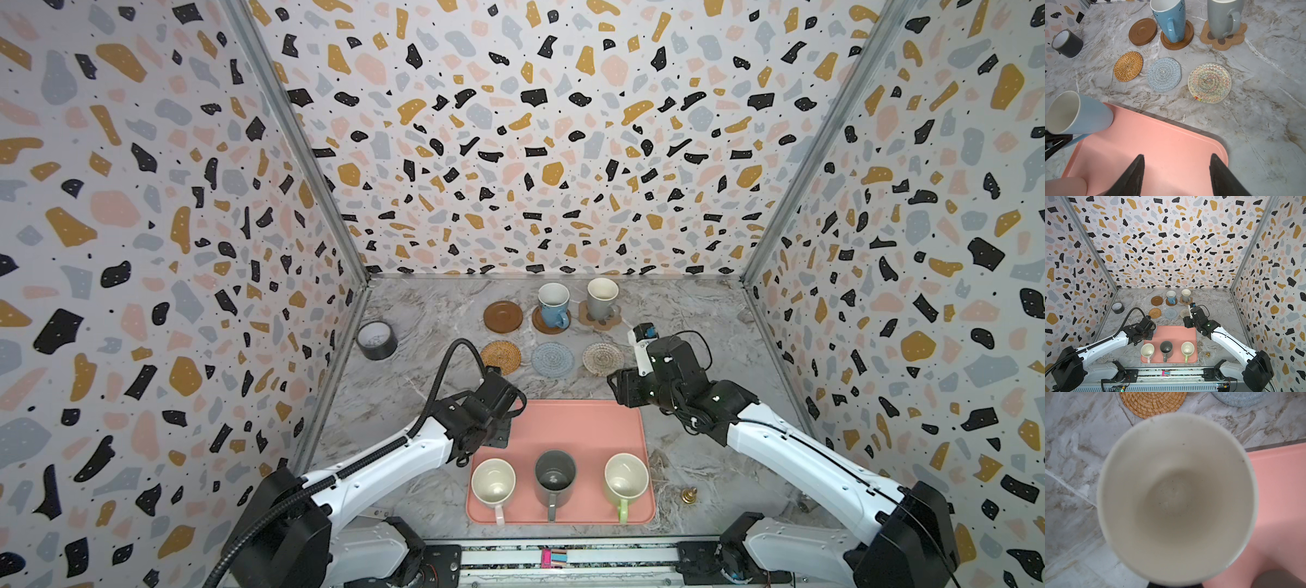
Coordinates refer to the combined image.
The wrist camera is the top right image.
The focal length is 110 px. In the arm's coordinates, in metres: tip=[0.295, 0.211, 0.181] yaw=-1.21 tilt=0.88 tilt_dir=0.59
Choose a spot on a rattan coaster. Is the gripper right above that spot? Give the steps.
Rattan coaster: pixel (1128, 66)
Where the gripper would land: (1195, 150)
Gap right in the picture ≈ -0.203 m
Gap up in the picture ≈ 0.235 m
Picture right, in the arm's axes = (cos(yaw), sin(yaw)) = (cos(-1.21), sin(-1.21)) = (0.353, -0.936)
Picture up, in the arm's axes = (-sin(yaw), cos(yaw)) = (0.936, 0.353)
Move = gap right × picture right + gap up × picture up = -0.203 × (0.353, -0.936) + 0.235 × (0.936, 0.353) = (0.148, 0.273) m
New position = tip + move = (0.295, 0.211) + (0.148, 0.273) = (0.443, 0.484) m
Length of the move = √(0.148² + 0.273²) = 0.311 m
Lined up (within 0.02 m)? 0.311 ≥ 0.02, so no
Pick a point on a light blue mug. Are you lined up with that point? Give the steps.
Light blue mug: pixel (1078, 112)
Where the gripper would land: (1195, 150)
Gap right in the picture ≈ -0.209 m
Gap up in the picture ≈ 0.065 m
Picture right, in the arm's axes = (cos(yaw), sin(yaw)) = (cos(-1.21), sin(-1.21)) = (0.353, -0.936)
Picture up, in the arm's axes = (-sin(yaw), cos(yaw)) = (0.936, 0.353)
Move = gap right × picture right + gap up × picture up = -0.209 × (0.353, -0.936) + 0.065 × (0.936, 0.353) = (-0.013, 0.219) m
New position = tip + move = (0.295, 0.211) + (-0.013, 0.219) = (0.282, 0.430) m
Length of the move = √((-0.013)² + 0.219²) = 0.219 m
Lined up (within 0.02 m)? 0.219 ≥ 0.02, so no
